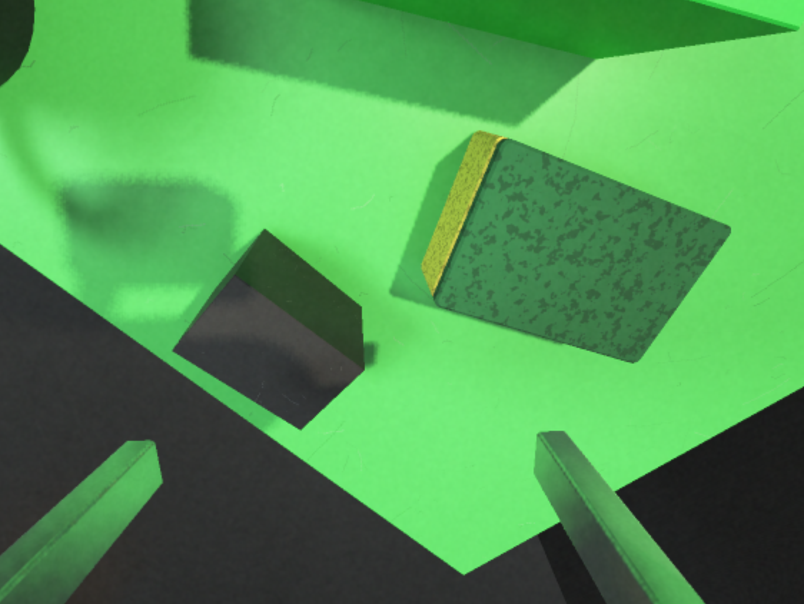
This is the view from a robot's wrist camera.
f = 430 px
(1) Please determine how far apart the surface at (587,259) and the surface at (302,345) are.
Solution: 10.1 cm
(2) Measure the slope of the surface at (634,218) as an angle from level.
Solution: 0°
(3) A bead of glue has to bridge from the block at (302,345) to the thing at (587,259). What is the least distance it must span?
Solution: 3.1 cm
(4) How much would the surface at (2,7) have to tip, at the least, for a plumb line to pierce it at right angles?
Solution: 90°
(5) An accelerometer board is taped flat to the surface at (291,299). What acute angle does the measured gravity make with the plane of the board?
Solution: 0°
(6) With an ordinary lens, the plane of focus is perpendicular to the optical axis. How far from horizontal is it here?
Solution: 25°
